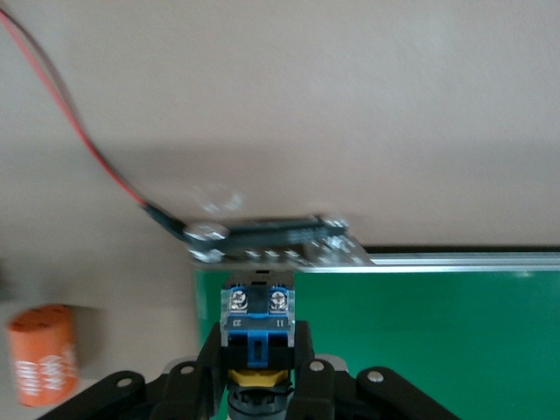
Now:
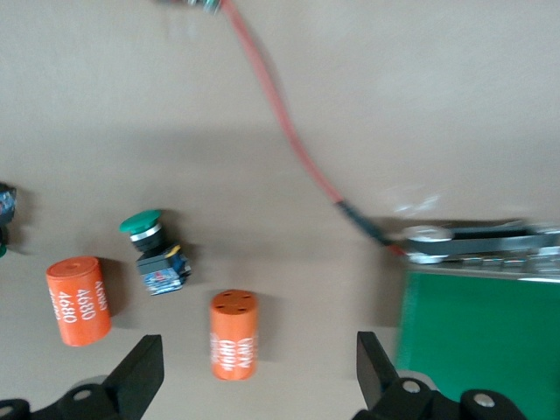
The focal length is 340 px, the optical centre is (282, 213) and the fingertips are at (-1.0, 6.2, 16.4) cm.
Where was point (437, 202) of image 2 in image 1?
[242, 201]
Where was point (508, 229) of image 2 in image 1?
[301, 223]
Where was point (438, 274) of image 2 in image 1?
[219, 271]
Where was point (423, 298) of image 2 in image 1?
[209, 296]
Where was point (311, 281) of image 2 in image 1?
[131, 287]
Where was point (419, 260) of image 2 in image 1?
[201, 258]
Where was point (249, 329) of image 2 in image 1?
[55, 345]
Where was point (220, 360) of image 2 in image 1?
[21, 385]
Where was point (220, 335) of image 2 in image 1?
[16, 356]
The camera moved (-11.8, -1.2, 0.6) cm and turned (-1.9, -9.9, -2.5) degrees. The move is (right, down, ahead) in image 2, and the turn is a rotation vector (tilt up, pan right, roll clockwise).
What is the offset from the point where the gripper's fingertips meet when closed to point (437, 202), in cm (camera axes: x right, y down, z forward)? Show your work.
Same point in image 1: (242, 201)
Lens distortion: small
Corrected for the turn = (242, 201) rotated by (1.9, 9.9, 2.5) degrees = (302, 189)
Shift in x = 302 - 437 = -135 px
Pixels from centre = 302 - 282 = 20 px
Depth = (focal length * move right - pixels from centre * move ahead) / shift = (340 * (-11.8) - 20 * 0.6) / (-135) = (-4012 - 12) / (-135) = -4024 / (-135) = 29.8 cm
Right of the camera = (x - centre x) * depth / focal length = (437 - 282) * 29.8 / 340 = 13.6 cm
Down from the camera = (y - centre y) * depth / focal length = (202 - 213) * 29.8 / 340 = -1.0 cm
From the fingertips = (right, down, depth) - fingertips = (13.6, -1.0, 29.8) - (-1.0, 6.2, 16.4) = (14.6, -7.2, 13.4) cm
Is that point where the fingertips would close? no
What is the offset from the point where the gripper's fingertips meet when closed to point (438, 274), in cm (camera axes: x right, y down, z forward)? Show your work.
Same point in image 1: (219, 271)
Lens distortion: small
Corrected for the turn = (219, 271) rotated by (1.9, 9.9, 2.5) degrees = (276, 257)
Shift in x = 276 - 438 = -162 px
Pixels from centre = 276 - 282 = -6 px
Depth = (focal length * move right - pixels from centre * move ahead) / shift = (340 * (-11.8) - (-6) * 0.6) / (-162) = (-4012 - (-3.6)) / (-162) = -4008.4 / (-162) = 24.7 cm
Right of the camera = (x - centre x) * depth / focal length = (438 - 282) * 24.7 / 340 = 11.3 cm
Down from the camera = (y - centre y) * depth / focal length = (274 - 213) * 24.7 / 340 = 4.4 cm
From the fingertips = (right, down, depth) - fingertips = (11.3, 4.4, 24.7) - (-1.0, 6.2, 16.4) = (12.3, -1.8, 8.3) cm
Is that point where the fingertips would close? no
